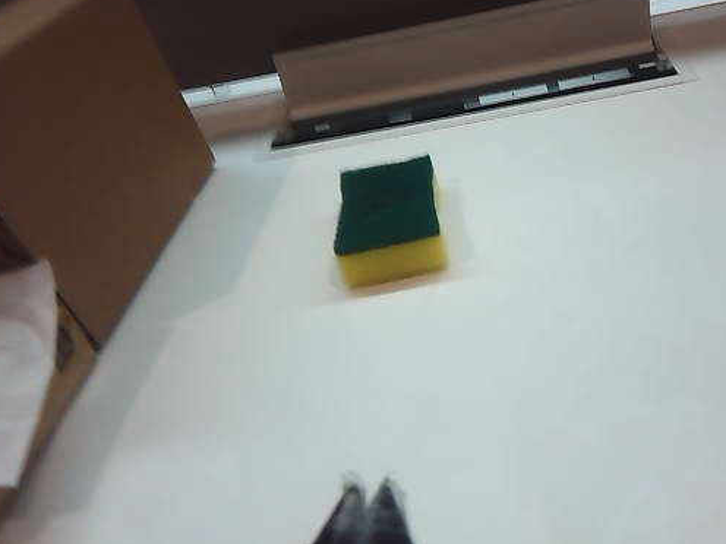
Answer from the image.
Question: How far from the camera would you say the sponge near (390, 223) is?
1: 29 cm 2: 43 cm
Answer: 2

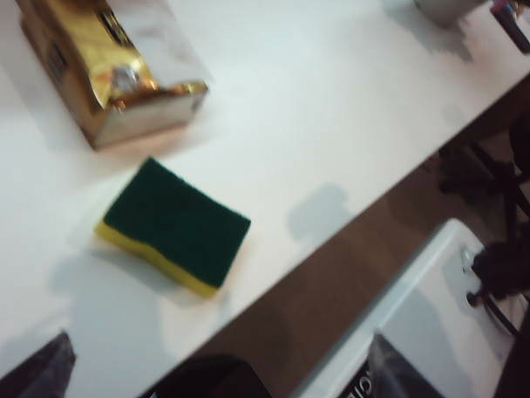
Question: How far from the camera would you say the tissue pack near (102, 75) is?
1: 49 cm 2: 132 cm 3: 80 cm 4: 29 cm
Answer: 4

